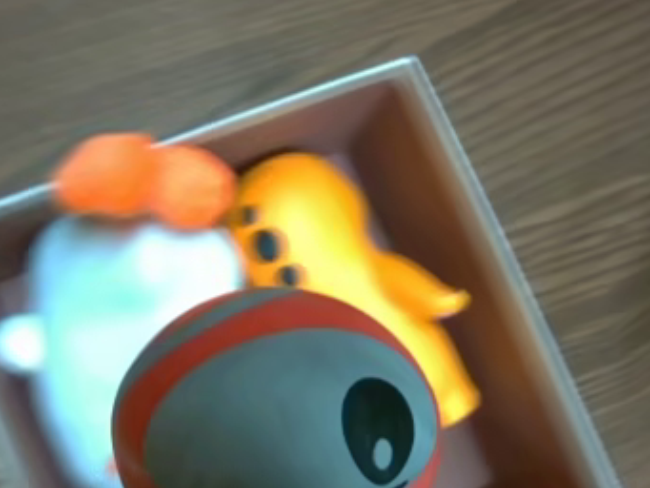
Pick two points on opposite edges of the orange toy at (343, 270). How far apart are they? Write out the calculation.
Actual span ≈ 14.6 cm
Endpoints: (241, 179), (475, 387)
Span in the image = √((475 − 241)² + (387 − 179)²) = 313 px
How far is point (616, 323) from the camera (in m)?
0.339
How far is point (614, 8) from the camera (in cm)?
36.6
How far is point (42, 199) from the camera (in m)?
0.208
